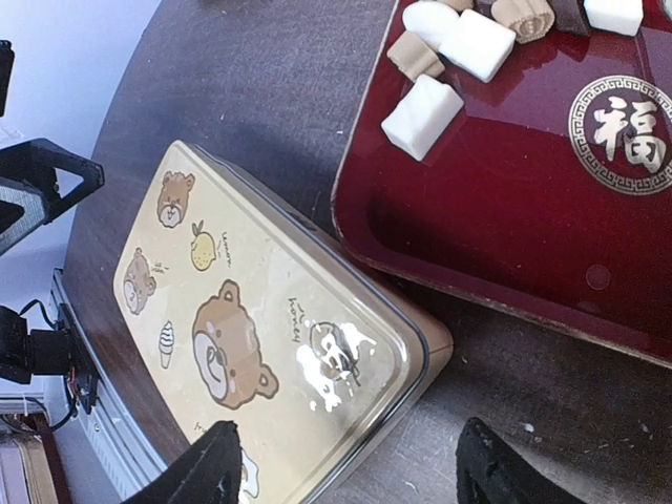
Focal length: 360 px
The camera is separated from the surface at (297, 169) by 20.2 centimeters.
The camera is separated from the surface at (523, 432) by 11.7 centimeters.
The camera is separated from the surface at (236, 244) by 14.5 centimeters.
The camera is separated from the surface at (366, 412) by 10.4 centimeters.
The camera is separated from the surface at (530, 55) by 13.4 centimeters.
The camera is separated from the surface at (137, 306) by 18.9 centimeters.
